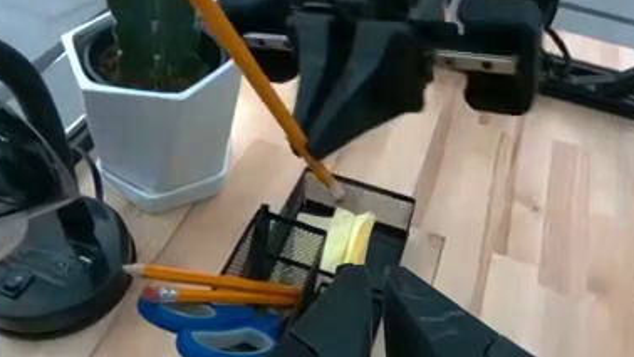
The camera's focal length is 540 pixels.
Where along the depth axis is point (470, 325), counting from the camera?
A) 8 cm
B) 11 cm
A)
What's the camera's distance to point (10, 89)?
A) 34 cm
B) 8 cm
C) 21 cm
D) 13 cm
A)
How far back from the lens is point (39, 77)?
A) 35 cm
B) 51 cm
C) 24 cm
D) 74 cm
A)
